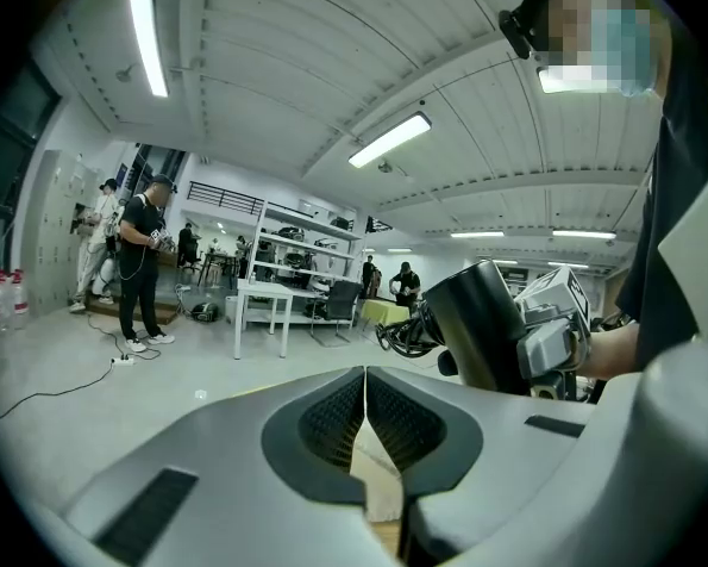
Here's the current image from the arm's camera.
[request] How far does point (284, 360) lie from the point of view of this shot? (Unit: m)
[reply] ~1.94 meters
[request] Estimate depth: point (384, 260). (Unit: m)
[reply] ~7.28 meters
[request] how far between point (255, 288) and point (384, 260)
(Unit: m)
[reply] ~6.05 meters
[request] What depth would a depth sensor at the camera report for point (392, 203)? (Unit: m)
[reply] ~3.99 meters
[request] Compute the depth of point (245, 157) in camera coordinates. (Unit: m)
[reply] ~2.55 meters
